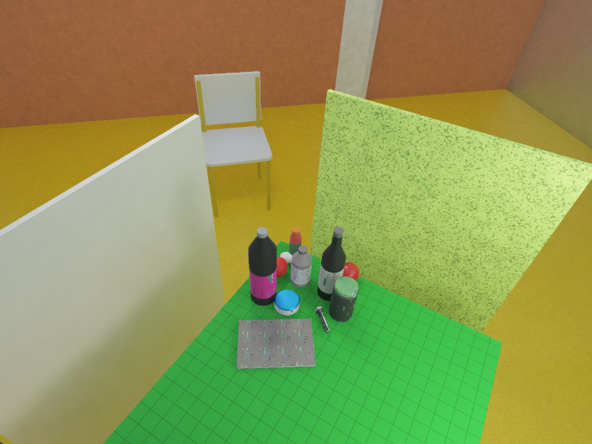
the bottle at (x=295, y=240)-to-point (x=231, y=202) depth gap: 1.5 m.
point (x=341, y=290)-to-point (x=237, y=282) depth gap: 1.2 m.
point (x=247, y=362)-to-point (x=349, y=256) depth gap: 0.7 m.
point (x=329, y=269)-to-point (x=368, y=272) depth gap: 0.6 m.
